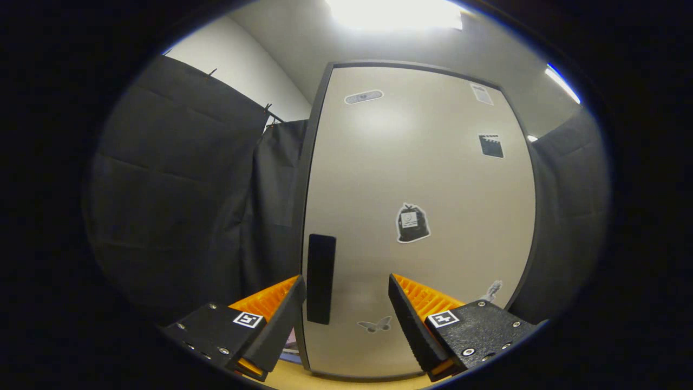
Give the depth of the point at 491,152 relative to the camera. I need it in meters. 0.174
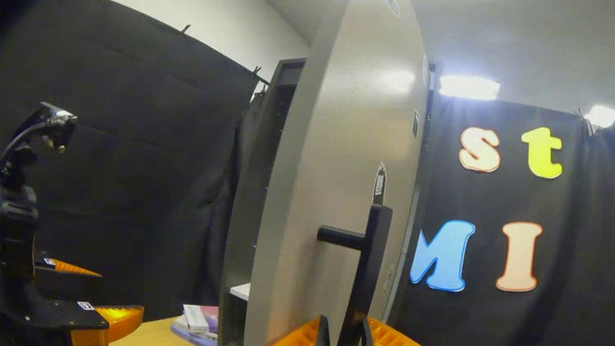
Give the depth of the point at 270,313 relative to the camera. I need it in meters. 0.096
